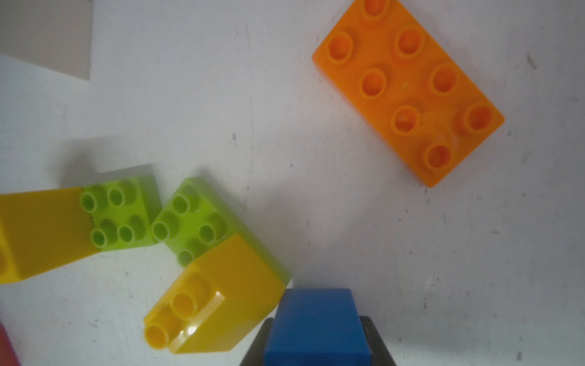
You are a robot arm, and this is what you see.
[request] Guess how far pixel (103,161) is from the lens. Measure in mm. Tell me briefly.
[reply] Pixel (103,161) is at a depth of 110 mm.
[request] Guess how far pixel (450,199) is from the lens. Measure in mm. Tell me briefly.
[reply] Pixel (450,199) is at a depth of 89 mm.
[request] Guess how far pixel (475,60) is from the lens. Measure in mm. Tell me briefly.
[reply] Pixel (475,60) is at a depth of 82 mm.
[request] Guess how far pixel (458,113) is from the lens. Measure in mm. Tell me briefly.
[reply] Pixel (458,113) is at a depth of 79 mm.
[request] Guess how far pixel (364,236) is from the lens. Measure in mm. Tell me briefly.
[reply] Pixel (364,236) is at a depth of 95 mm.
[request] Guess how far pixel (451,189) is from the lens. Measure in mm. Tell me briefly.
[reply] Pixel (451,189) is at a depth of 88 mm.
